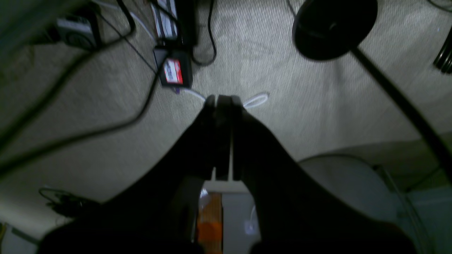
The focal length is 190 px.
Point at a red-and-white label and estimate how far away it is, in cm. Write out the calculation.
Location: (173, 72)
Opposite edges: (171, 59), (174, 83)
Size in the image = √((174 − 171)² + (83 − 59)²) = 24 px
Actual size ≈ 7.4 cm
Distance = focal length × actual size / size in the image = 190 × 7.4 / 24 = 58.6 cm
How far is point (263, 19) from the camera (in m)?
0.55
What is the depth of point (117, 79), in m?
0.71
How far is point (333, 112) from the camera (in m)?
0.85
